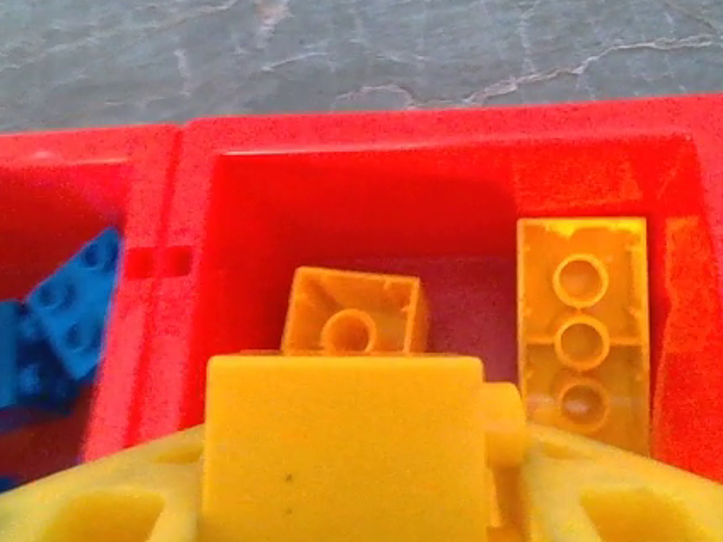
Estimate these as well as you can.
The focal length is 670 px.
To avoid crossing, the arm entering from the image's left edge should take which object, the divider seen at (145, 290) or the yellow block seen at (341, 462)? the divider
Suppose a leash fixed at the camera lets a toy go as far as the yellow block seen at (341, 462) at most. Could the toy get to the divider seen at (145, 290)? no
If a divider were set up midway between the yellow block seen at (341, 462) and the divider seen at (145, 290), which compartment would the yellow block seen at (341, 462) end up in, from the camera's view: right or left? right
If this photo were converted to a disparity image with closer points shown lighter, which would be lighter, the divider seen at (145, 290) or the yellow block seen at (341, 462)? the yellow block
